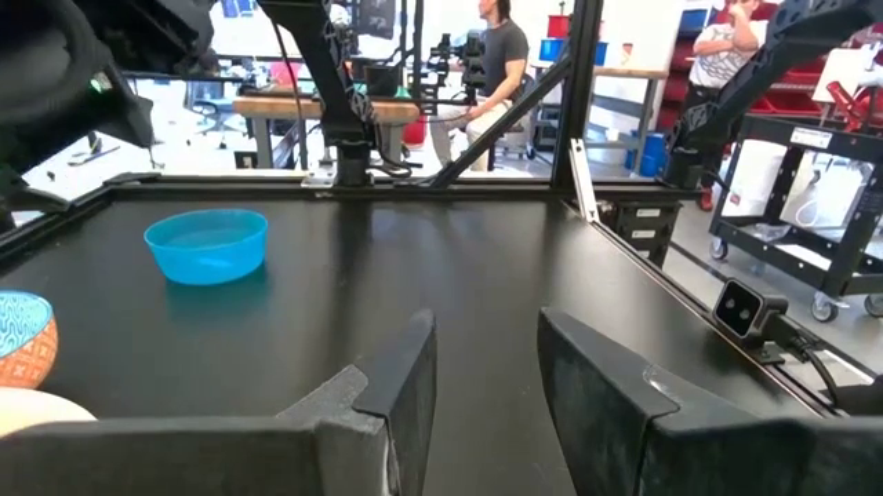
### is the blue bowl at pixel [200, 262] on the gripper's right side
No

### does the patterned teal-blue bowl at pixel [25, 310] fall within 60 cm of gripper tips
Yes

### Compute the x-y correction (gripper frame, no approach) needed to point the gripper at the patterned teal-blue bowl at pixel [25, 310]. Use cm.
Go 27.9 cm left and 7.6 cm down.

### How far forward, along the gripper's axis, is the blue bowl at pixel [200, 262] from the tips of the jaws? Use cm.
Looks like 32.4 cm.

